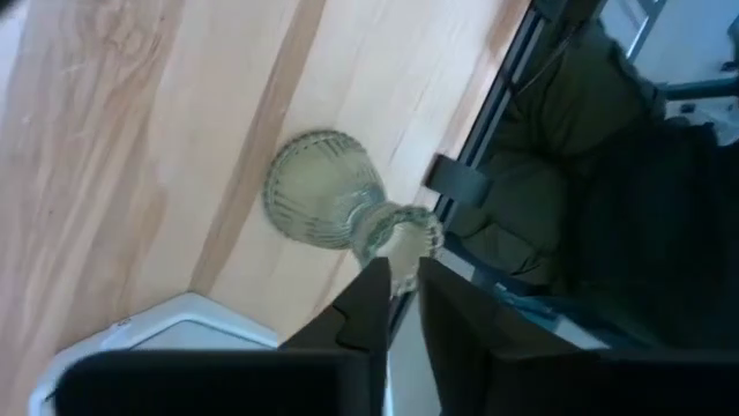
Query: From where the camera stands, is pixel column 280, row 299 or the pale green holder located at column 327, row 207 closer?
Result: pale green holder located at column 327, row 207
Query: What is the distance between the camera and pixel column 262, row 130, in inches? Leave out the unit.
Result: 8.0
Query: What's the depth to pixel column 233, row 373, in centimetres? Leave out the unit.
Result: 3.5
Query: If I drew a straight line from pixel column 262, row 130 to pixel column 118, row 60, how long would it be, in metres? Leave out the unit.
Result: 0.069
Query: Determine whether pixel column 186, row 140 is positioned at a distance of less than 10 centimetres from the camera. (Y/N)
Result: N
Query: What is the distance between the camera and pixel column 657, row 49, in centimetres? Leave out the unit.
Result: 174.1
